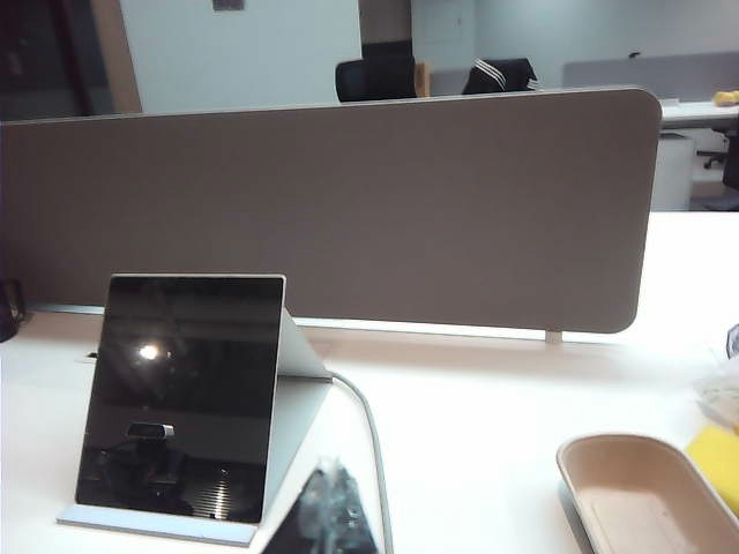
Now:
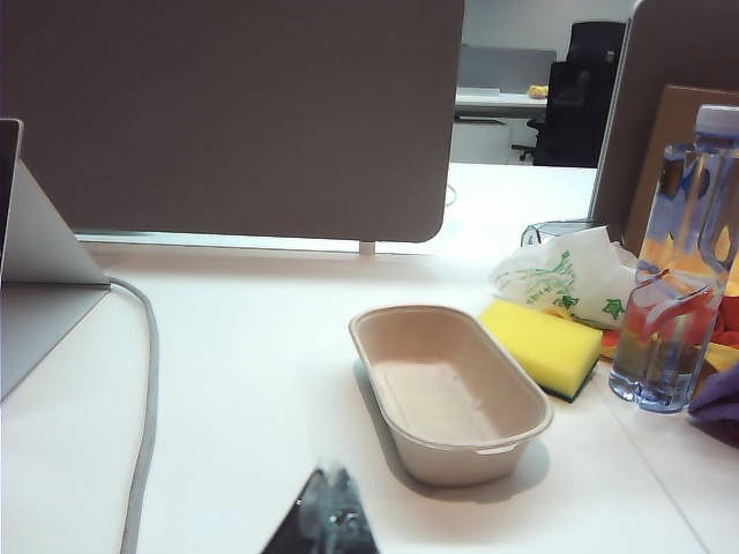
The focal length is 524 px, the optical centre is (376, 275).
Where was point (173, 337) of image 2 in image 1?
[391, 439]
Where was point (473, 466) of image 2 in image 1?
out of view
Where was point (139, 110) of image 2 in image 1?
[351, 223]
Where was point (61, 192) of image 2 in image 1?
[288, 288]
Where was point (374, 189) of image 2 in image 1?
[562, 285]
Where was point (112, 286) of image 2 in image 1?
[334, 380]
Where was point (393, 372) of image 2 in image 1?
[599, 501]
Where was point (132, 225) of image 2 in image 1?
[341, 314]
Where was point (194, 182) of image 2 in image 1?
[394, 280]
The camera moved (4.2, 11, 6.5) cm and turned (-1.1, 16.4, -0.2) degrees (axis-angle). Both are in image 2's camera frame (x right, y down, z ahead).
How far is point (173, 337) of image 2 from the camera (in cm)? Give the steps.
Match in image 1: (391, 439)
Lens distortion: small
With the camera's turn undone = (391, 439) rotated by (1.1, -16.4, 0.2) degrees = (238, 433)
Disparity in y = 433 - 337 = 96 px
Pixels from centre = 433 - 275 = 158 px
Depth = (focal length * move down - pixels from centre * move ahead) / disparity = (524 * 11 - 158 * 6.5) / 96 = (5764 - 1027) / 96 = 4737 / 96 = 49.3 cm
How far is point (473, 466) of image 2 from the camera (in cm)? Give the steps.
Match in image 1: out of view, so can't triangulate
Depth by eye: about 31.5 cm
